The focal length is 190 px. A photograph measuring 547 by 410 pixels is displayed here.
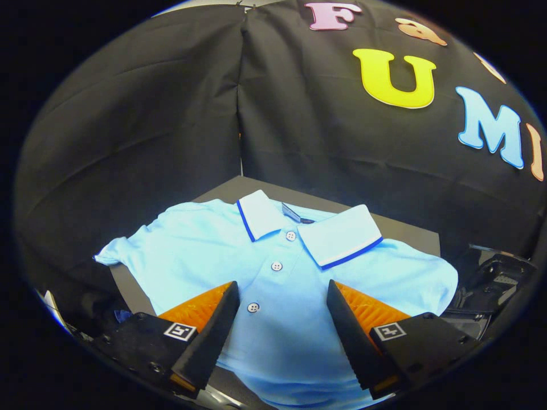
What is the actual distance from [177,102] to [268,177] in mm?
530

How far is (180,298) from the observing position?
0.13 m

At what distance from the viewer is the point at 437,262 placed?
12.5 cm

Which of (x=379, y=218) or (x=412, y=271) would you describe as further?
(x=379, y=218)

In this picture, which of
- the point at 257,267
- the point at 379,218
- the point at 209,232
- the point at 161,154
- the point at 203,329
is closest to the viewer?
the point at 203,329

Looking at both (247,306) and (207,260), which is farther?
(207,260)

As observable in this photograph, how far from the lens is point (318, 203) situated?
11.12 inches

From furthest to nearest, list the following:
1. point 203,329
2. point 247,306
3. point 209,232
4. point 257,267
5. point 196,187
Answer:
1. point 196,187
2. point 209,232
3. point 257,267
4. point 247,306
5. point 203,329

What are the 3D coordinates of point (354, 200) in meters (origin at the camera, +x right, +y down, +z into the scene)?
(0.348, -0.024, 0.749)

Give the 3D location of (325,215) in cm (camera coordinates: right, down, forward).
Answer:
(7.0, 1.6, 24.6)

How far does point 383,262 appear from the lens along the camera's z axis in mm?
138

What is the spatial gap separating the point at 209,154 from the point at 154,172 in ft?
0.73

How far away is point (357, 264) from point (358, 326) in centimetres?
8.1

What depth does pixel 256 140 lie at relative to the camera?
717 millimetres

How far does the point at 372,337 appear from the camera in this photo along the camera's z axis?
0.180 feet

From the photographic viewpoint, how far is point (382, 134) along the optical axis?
55.8cm

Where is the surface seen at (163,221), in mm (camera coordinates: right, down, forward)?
(-154, 24, 228)

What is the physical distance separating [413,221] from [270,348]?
80.8cm

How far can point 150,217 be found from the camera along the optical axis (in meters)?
0.60

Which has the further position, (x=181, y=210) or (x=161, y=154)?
(x=161, y=154)

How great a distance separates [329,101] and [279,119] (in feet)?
0.68

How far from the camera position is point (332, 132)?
640 mm

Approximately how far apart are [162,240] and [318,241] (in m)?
0.18
